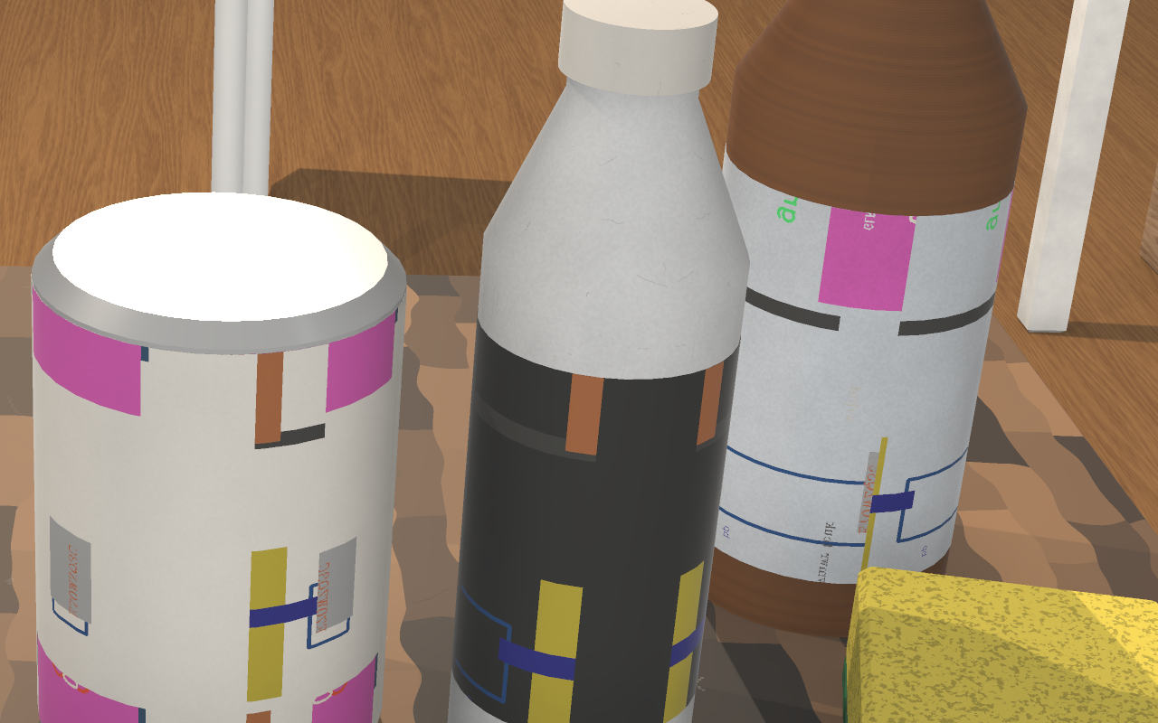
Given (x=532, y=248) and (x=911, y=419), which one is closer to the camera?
(x=532, y=248)

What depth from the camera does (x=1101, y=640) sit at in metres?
0.513

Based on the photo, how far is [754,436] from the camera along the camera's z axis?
21.54 inches

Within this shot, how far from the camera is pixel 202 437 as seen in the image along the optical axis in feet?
1.440

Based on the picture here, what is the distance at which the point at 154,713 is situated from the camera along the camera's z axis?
1.528 feet

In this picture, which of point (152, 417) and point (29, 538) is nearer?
point (152, 417)

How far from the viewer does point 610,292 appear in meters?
0.445

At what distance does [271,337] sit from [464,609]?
0.088 m

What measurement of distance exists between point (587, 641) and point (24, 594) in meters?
0.150

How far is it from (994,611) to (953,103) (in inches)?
4.48

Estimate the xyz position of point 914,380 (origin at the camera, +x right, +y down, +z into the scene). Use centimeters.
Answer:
(7.7, 0.4, 53.5)

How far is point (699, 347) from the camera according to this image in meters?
0.456

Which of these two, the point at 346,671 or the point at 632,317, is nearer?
the point at 632,317

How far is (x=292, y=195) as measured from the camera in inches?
100.30

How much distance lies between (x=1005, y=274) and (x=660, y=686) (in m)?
2.084

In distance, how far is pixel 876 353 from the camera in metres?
0.530

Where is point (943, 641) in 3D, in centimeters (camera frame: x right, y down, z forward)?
(7.9, 6.1, 50.7)

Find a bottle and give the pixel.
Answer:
[602, 388]
